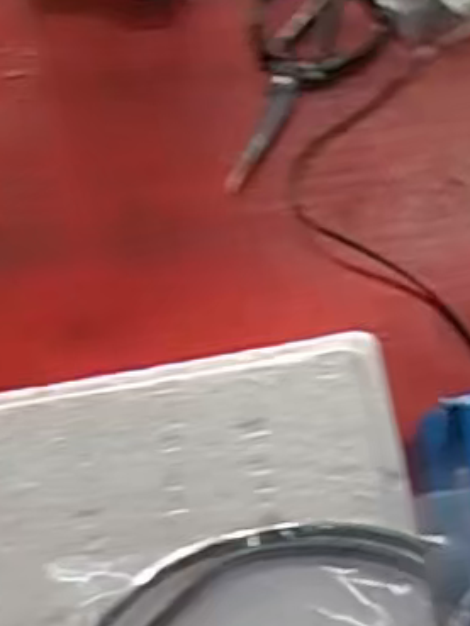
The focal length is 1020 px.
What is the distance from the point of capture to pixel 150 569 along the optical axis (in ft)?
1.904

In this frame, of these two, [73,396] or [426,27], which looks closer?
[73,396]

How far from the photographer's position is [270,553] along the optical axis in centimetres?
57.9

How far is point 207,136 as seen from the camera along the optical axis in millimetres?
817

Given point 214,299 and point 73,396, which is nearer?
point 73,396

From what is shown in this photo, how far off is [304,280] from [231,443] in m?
0.178

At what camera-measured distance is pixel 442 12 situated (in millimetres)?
828

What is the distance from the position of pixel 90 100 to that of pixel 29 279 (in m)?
0.167

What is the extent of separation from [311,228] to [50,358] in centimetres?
21.2

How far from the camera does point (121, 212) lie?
78.9cm

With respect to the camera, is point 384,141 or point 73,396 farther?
point 384,141

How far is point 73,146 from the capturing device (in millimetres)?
821

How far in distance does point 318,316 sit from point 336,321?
0.014 m

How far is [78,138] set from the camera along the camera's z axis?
0.824 meters

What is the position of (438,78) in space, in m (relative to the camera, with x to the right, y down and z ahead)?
(0.158, -0.179, 0.810)

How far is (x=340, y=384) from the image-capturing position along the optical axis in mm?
634

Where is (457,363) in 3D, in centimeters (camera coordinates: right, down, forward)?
(15.6, 3.5, 70.9)

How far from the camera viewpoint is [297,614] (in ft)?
1.828

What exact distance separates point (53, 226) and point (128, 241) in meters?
0.054

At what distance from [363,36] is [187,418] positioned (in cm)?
37.1

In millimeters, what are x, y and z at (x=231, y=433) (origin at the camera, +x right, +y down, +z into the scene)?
(-2, 74, 628)
